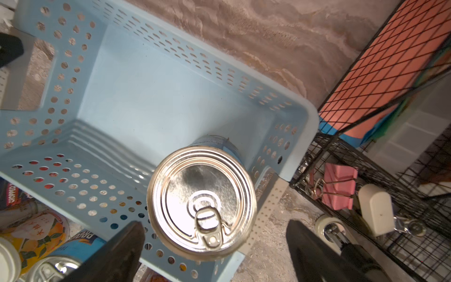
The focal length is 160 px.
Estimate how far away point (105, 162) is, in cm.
24.4
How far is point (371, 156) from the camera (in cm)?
14.6
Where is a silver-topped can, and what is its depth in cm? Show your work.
Location: (202, 203)
Endpoints: (191, 145), (211, 260)
Size in the image = √((211 − 191)² + (260 − 145)²) = 117 px
True size ≈ 8.7 cm
Depth = focal length × true size ÷ size in the image = 160 × 8.7 ÷ 117 = 11.9 cm
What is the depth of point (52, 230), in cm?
24.6
